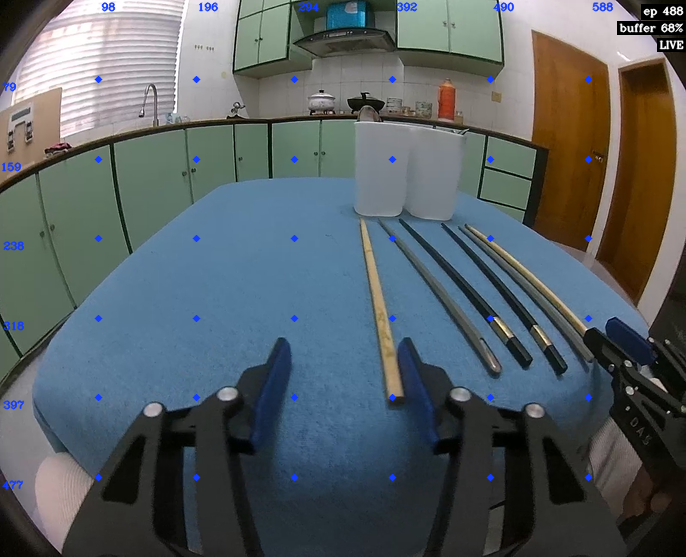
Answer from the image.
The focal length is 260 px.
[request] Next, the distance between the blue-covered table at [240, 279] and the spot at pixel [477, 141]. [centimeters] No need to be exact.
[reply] 180 cm
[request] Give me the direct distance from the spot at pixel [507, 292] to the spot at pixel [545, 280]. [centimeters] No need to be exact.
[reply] 8 cm
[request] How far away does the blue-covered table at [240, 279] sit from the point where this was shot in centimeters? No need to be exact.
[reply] 19 cm
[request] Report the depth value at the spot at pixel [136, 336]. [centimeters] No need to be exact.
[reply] 13 cm
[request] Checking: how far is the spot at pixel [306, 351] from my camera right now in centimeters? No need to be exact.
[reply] 13 cm
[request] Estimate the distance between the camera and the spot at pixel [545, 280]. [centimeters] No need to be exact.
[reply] 21 cm
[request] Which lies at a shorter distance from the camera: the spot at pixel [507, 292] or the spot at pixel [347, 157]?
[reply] the spot at pixel [507, 292]
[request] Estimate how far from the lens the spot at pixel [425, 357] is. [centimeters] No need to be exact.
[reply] 13 cm
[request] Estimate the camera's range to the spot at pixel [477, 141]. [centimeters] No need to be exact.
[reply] 140 cm
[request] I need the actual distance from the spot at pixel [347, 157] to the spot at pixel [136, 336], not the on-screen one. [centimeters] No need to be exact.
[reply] 192 cm
